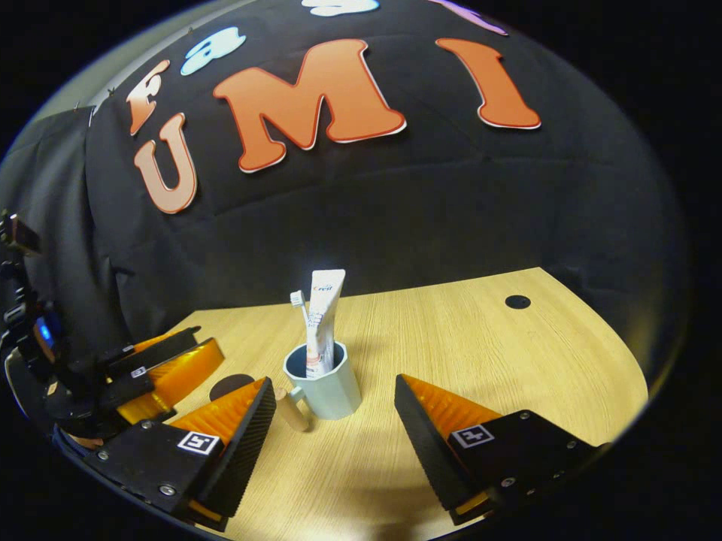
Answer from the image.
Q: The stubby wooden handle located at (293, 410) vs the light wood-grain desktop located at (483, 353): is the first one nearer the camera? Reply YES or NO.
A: YES.
